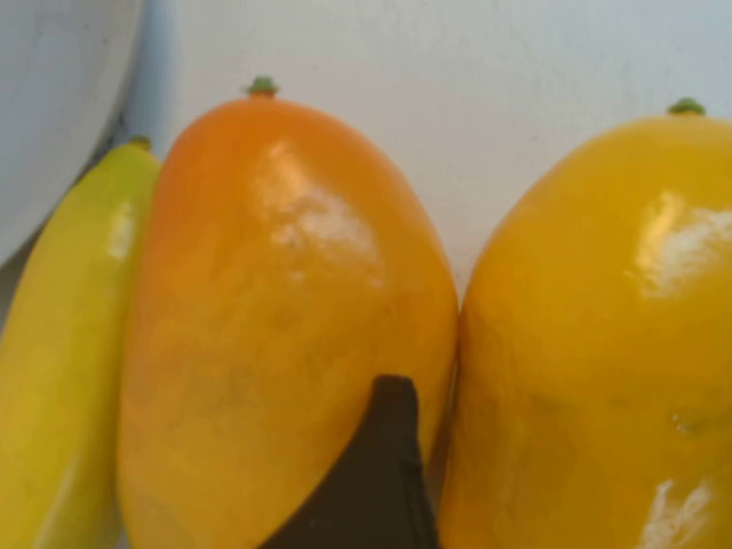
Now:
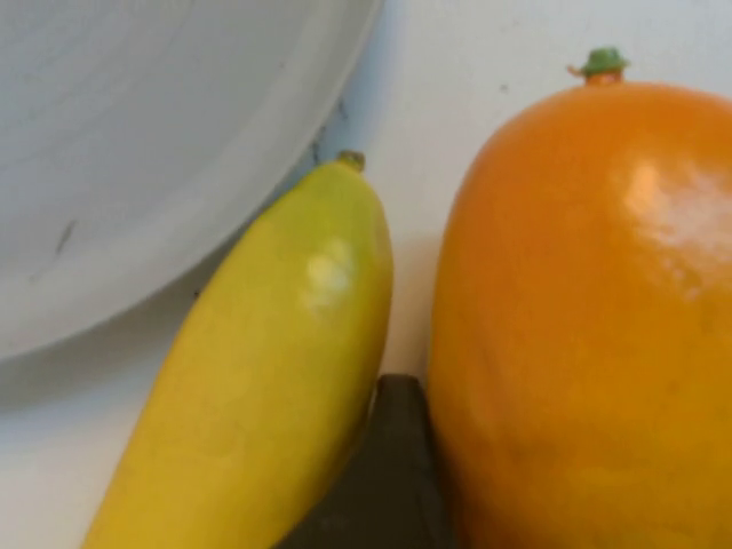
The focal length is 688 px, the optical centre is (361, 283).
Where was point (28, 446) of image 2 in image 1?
out of view
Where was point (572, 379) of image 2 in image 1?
[179, 270]
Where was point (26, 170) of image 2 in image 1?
out of view
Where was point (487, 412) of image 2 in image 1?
[145, 302]
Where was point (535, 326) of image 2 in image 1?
[164, 241]
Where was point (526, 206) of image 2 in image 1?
[169, 167]
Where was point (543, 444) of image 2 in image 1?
[165, 314]
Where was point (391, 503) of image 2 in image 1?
on the gripper
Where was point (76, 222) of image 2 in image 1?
out of view
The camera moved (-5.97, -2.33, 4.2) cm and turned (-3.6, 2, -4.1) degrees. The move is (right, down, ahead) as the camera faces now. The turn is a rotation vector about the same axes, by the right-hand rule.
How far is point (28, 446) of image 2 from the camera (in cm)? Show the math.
Match in image 1: out of view, so can't triangulate
Depth by eye ≈ 14.0 cm
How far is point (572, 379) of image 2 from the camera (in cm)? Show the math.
Match in image 1: (179, 270)
Lens distortion: small
With the camera's turn undone = (179, 270) rotated by (3.6, -2, 4.1) degrees = (155, 212)
Shift in x = 155 − 572 = -417 px
Pixels from centre = 155 − 361 = -206 px
Depth = (focal length × move right − pixels from centre × move ahead) ÷ shift = (688 × (-5.97) − (-206) × 4.2) ÷ (-417) = (-4107.36 − (-865.2)) ÷ (-417) = -3242.16 ÷ (-417) = 7.8 cm
